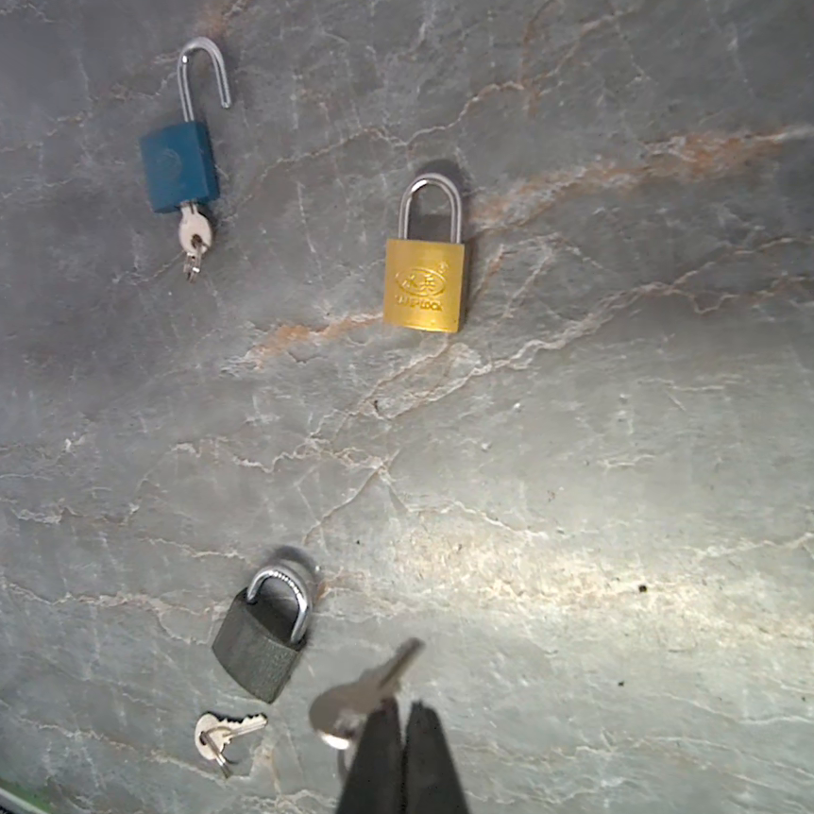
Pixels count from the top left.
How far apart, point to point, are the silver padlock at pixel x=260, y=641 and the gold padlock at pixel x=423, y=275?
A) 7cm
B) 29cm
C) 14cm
C
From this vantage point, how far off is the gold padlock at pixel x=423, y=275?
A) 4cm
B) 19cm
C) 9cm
B
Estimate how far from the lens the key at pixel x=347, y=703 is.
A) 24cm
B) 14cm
A
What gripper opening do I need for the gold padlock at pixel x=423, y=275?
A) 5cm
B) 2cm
B
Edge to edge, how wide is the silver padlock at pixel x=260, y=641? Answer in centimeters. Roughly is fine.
3cm.
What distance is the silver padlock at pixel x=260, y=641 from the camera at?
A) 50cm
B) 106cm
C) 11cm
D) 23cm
D
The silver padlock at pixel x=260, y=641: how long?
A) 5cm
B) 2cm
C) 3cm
A
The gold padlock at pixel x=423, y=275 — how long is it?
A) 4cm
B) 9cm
A
